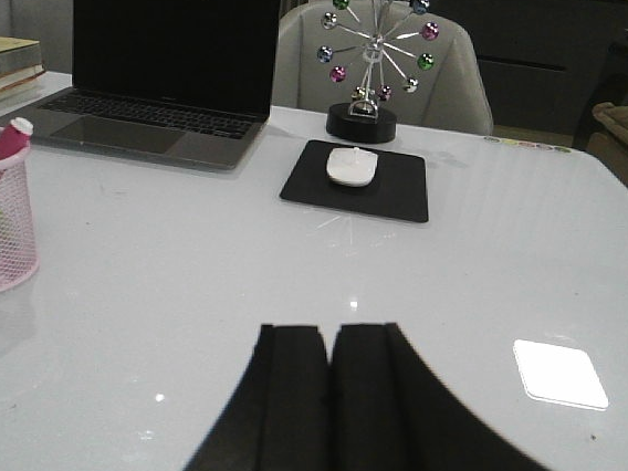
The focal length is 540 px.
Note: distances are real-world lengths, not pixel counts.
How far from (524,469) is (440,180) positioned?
2.103 feet

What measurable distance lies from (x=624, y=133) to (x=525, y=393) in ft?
4.475

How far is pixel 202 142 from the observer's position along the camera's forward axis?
685 millimetres

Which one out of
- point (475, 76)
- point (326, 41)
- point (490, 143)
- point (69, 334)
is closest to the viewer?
point (69, 334)

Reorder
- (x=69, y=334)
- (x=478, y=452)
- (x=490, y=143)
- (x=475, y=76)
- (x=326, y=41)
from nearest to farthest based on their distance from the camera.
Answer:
(x=478, y=452) < (x=69, y=334) < (x=490, y=143) < (x=475, y=76) < (x=326, y=41)

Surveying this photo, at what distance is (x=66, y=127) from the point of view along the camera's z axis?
0.673 metres

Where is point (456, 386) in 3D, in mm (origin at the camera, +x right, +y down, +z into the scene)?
(96, 102, 371)

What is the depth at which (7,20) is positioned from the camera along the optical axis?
3.699 feet

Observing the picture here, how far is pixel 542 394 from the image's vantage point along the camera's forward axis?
14.74 inches

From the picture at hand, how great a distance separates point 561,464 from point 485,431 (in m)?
0.295

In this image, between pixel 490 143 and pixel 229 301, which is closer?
pixel 229 301

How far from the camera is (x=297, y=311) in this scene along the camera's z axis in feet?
1.383

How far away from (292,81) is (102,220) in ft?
1.975

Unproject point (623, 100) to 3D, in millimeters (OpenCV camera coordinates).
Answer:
(1080, -474, 1892)

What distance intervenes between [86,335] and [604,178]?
0.707 meters

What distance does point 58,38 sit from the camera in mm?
1165

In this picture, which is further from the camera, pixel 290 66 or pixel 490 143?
pixel 290 66

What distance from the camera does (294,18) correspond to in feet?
3.359

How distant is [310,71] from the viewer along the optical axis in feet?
3.404

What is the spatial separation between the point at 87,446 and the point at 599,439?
0.996 feet

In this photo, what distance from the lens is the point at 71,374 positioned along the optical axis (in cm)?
34.3

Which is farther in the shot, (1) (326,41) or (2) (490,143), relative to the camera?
(1) (326,41)

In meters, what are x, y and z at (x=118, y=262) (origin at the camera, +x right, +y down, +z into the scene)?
(-0.160, 0.022, 0.452)
